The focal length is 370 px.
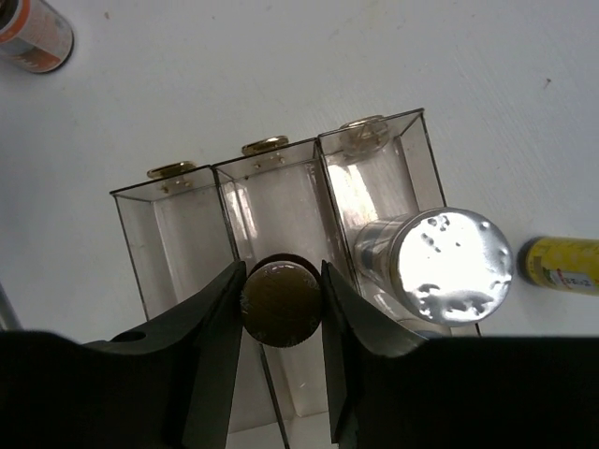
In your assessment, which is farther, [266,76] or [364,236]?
[266,76]

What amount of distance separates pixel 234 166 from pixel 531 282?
0.28 meters

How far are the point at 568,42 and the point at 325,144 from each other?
24.5 cm

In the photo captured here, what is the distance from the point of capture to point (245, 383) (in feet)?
1.08

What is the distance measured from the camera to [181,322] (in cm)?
8.5

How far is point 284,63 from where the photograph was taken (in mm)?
333

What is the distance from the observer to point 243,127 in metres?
0.33

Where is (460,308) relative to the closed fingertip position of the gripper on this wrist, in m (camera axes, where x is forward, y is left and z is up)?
(0.026, -0.084, -0.021)

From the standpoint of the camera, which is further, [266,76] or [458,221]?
[266,76]

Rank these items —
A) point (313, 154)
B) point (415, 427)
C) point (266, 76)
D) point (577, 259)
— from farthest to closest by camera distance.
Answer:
point (266, 76) > point (313, 154) > point (577, 259) > point (415, 427)

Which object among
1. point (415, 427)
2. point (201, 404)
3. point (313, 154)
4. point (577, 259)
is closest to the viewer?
point (415, 427)

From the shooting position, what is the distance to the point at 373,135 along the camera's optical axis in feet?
0.94

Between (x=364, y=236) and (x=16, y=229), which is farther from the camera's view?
(x=16, y=229)

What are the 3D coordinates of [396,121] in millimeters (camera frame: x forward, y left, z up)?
(271, -71, 81)

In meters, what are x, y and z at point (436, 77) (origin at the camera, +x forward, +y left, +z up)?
(0.328, -0.123, 0.138)

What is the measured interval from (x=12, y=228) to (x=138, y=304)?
139 mm

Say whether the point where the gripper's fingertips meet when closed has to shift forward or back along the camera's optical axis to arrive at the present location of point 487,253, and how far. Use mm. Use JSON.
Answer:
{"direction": "forward", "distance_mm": 25}

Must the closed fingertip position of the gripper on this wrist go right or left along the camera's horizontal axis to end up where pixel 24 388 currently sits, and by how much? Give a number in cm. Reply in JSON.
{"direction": "left", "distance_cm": 1.9}

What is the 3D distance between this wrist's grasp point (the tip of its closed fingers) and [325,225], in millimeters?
183

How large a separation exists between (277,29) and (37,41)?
20.4 centimetres

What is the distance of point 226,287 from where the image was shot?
0.369 feet

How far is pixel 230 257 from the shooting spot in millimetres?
331

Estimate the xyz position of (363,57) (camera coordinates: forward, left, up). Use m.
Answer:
(0.330, -0.058, 0.157)

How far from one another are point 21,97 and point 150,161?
140 millimetres

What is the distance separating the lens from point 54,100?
0.34 metres

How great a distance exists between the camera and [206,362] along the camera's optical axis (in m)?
0.08

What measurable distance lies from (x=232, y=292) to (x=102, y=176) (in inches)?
11.19
